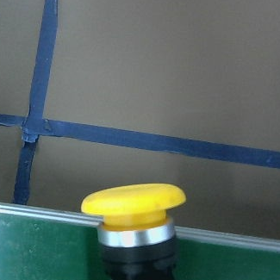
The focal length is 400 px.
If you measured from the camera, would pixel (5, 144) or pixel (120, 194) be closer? pixel (120, 194)
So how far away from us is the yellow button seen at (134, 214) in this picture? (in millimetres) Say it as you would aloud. one hundred forty-eight millimetres
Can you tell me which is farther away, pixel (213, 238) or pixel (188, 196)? pixel (188, 196)
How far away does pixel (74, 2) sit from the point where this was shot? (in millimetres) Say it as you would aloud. two hundred forty-nine millimetres
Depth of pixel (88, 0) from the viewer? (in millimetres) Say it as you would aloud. two hundred fifty millimetres
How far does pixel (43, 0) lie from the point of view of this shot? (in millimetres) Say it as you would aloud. two hundred forty-eight millimetres
